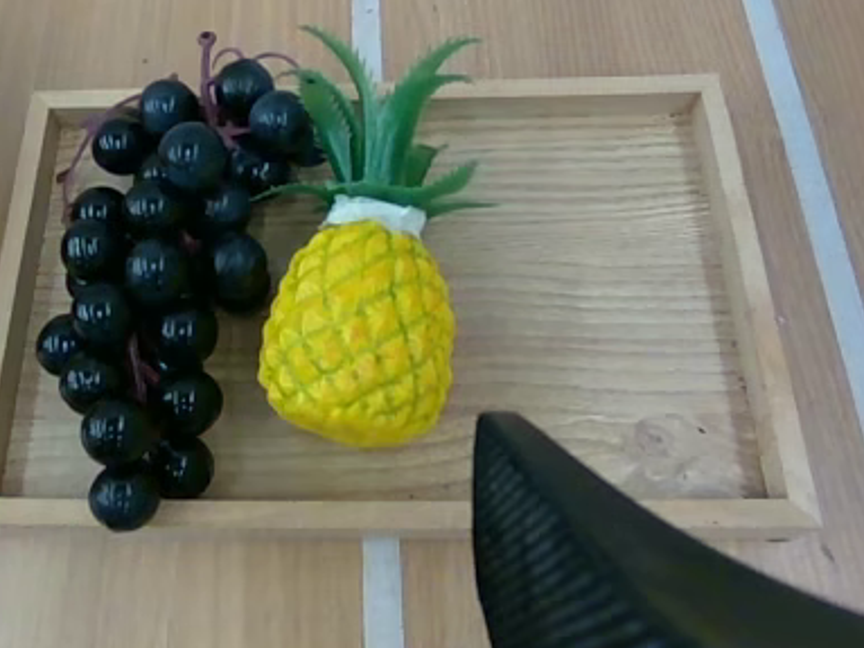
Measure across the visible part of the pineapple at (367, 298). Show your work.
Actual size: about 10.8 cm
Edge pixels: (352, 443), (390, 90)
Size in pixels = sqrt((390 - 352)^2 + (443 - 90)^2) = 355 px
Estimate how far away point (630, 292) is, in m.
0.303
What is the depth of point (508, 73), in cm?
35.7
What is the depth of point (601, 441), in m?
0.282
